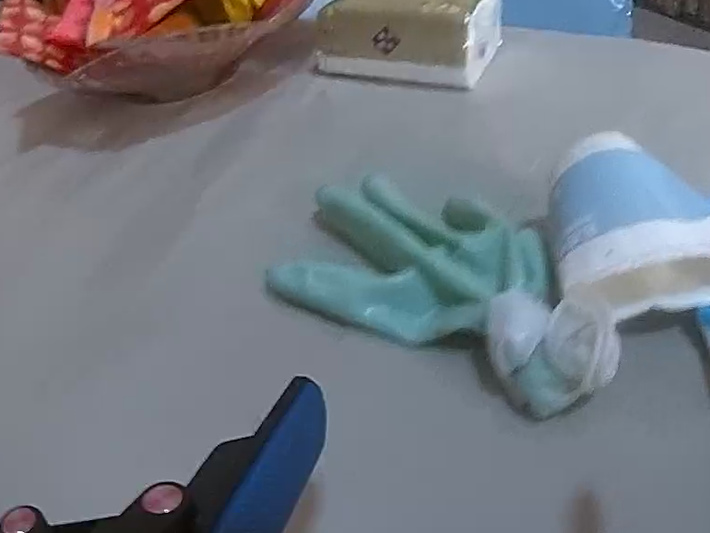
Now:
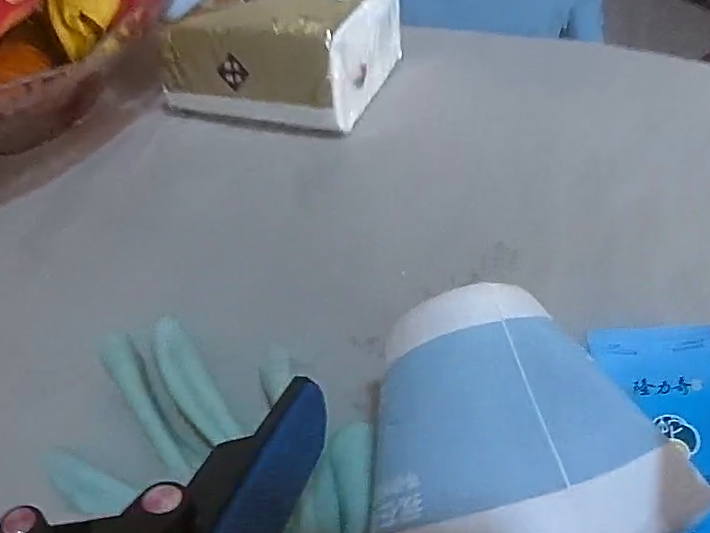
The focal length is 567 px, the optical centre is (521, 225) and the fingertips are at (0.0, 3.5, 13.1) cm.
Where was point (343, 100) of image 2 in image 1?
[472, 65]
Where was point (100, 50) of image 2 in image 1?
[278, 15]
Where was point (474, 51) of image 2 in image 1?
[554, 44]
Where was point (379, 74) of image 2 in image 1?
[490, 52]
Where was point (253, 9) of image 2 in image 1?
out of view
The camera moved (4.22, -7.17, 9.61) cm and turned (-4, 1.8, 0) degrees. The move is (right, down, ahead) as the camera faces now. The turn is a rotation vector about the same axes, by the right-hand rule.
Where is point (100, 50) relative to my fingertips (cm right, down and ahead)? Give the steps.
Same point in image 1: (278, 15)
Lens distortion: too large to triangulate
Estimated depth ≈ 22.3 cm
Right of the camera ≈ -21.8 cm
Down from the camera ≈ -9.1 cm
Offset = (right, down, depth) − fingertips = (-21.8, -9.1, 22.3) − (0.0, 3.5, 13.1) = (-21.8, -12.6, 9.2) cm
Between the fingers? no
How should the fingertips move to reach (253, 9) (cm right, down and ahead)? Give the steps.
Same point in image 1: out of view, so can't triangulate
Estimated depth ≈ 24.4 cm
Right of the camera ≈ -13.3 cm
Down from the camera ≈ -10.7 cm
Offset = (right, down, depth) − fingertips = (-13.3, -10.7, 24.4) − (0.0, 3.5, 13.1) = (-13.3, -14.2, 11.3) cm
Between the fingers? no
